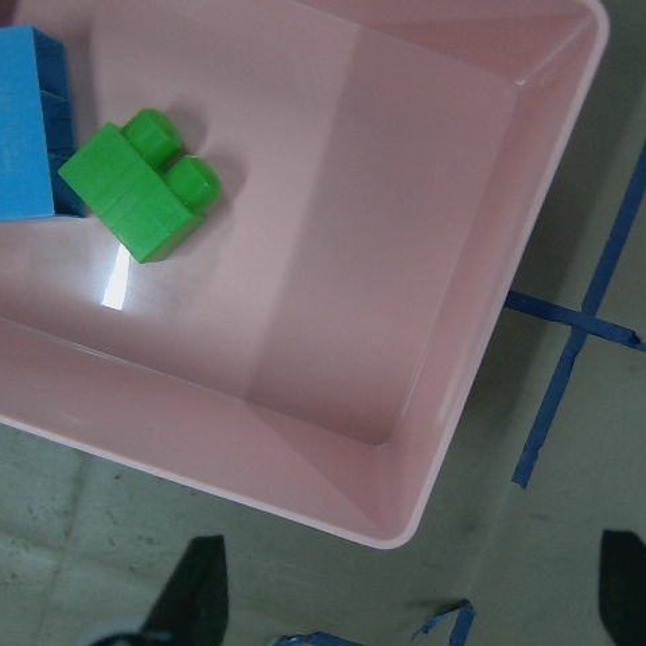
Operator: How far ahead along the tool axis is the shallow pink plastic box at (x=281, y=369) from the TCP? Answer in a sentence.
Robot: Along the tool axis, the shallow pink plastic box at (x=281, y=369) sits beyond the tool tip by 8.2 in.
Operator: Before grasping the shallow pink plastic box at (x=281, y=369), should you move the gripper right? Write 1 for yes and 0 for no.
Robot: 0
